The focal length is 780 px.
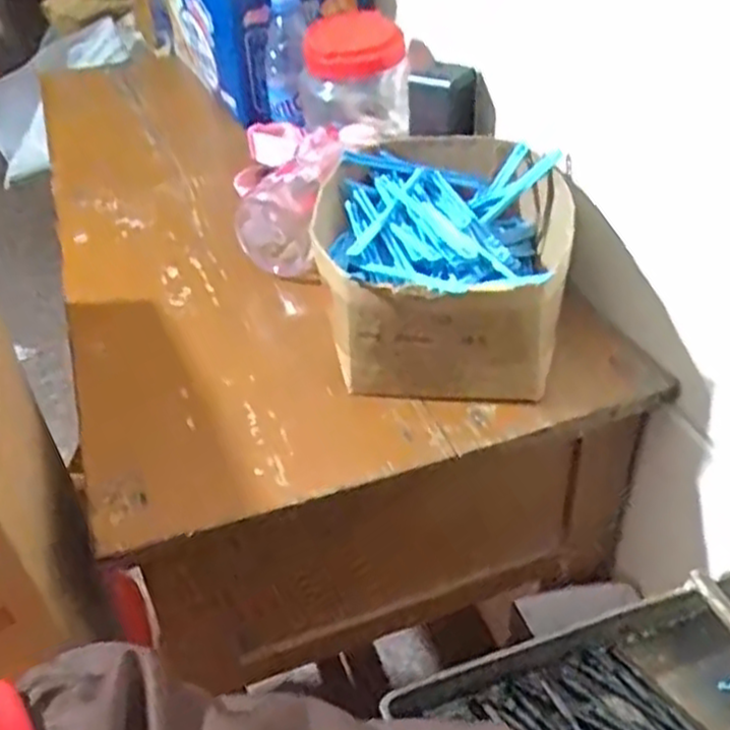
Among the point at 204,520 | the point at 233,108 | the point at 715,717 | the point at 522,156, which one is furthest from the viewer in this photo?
the point at 233,108

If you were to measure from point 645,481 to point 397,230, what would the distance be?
30.1cm

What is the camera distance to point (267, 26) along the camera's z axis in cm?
91.3

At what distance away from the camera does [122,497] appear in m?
0.51

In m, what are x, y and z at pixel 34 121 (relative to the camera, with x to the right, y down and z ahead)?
(-0.636, -0.468, 1.497)

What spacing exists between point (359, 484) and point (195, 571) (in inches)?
4.80

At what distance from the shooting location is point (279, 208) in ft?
2.41

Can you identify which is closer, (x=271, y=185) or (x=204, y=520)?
(x=204, y=520)

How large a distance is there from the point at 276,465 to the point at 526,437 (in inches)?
6.92

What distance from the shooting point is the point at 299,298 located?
0.68 metres

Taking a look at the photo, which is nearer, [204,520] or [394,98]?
[204,520]

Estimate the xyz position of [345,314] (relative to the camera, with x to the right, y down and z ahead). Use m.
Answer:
(-0.015, -0.037, 0.572)

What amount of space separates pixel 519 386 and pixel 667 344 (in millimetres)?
120

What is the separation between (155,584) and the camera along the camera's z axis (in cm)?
50.3

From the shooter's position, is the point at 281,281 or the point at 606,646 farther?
the point at 281,281

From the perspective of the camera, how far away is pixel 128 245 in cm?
81.5

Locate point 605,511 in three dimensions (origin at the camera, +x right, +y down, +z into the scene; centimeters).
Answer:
(20.9, 12.8, 67.7)

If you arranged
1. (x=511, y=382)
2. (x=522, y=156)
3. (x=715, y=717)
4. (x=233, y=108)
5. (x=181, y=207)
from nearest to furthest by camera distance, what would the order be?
1. (x=715, y=717)
2. (x=511, y=382)
3. (x=522, y=156)
4. (x=181, y=207)
5. (x=233, y=108)

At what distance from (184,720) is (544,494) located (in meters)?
0.41

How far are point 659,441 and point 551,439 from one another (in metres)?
0.15

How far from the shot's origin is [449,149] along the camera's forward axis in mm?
697

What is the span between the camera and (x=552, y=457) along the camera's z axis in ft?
1.90

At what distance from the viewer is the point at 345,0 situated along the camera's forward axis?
88.6 cm
